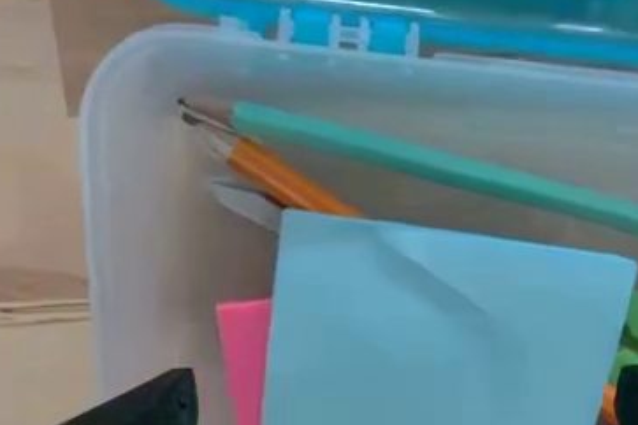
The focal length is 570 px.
the square blue notepad at 438,380 lateral position vs fingertips:
Right by 0.3 inches
range to the square blue notepad at 438,380:
5.0 inches
